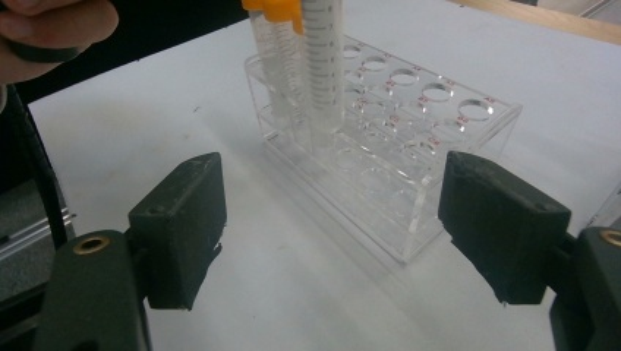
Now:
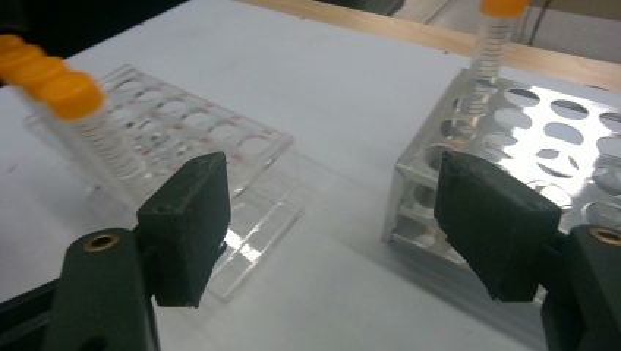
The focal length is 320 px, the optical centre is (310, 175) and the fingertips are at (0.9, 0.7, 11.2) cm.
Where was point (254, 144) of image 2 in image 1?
[475, 110]
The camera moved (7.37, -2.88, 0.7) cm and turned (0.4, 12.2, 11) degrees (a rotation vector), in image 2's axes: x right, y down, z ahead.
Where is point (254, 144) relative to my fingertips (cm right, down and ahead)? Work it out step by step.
Match in image 1: (475, 110)
Lens distortion: small
Without the rotation = (475, 110) rotated by (-0.4, -12.2, -11) degrees = (383, 95)
Disparity in x = 383 - 254 = 129 px
Pixels from centre = 383 - 310 = 73 px
Depth = (focal length * move right - pixels from centre * move ahead) / disparity = (320 * 7.37 - 73 * 0.7) / 129 = (2358.4 - 51.1) / 129 = 2307.3 / 129 = 17.9 cm
Right of the camera = (x - centre x) * depth / focal length = (254 - 310) * 17.9 / 320 = -3.1 cm
Down from the camera = (y - centre y) * depth / focal length = (144 - 175) * 17.9 / 320 = -1.7 cm
From the fingertips = (right, down, depth) - fingertips = (-3.1, -1.7, 17.9) - (0.9, 0.7, 11.2) = (-4.0, -2.4, 6.7) cm
Between the fingers? no
